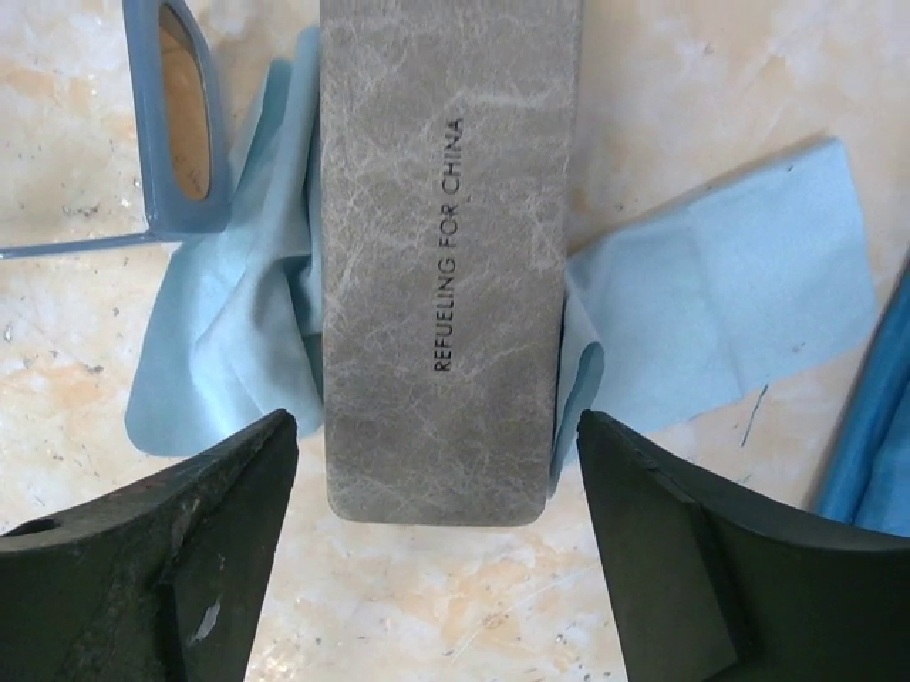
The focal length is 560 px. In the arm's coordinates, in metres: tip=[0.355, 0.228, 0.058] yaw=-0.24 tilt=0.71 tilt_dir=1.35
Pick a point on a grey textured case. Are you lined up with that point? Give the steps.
Grey textured case: at (447, 114)
Where the gripper would land, going straight down: (441, 412)
Offset right in the image ~ 0.000 m
Offset up in the image ~ 0.079 m
Image right, in the arm's axes = (cos(yaw), sin(yaw)) = (cos(-0.24), sin(-0.24)) = (0.971, -0.238)
Image up, in the arm's axes = (-sin(yaw), cos(yaw)) = (0.238, 0.971)
Move = offset right * image right + offset up * image up = 0.000 * (0.971, -0.238) + 0.079 * (0.238, 0.971) = (0.019, 0.077) m
Goal = tip + move = (0.355, 0.228) + (0.019, 0.077) = (0.374, 0.305) m
Length of the move = sqrt(0.019**2 + 0.077**2) = 0.079 m
Lined up (within 0.02 m)? 0.079 >= 0.02, so no
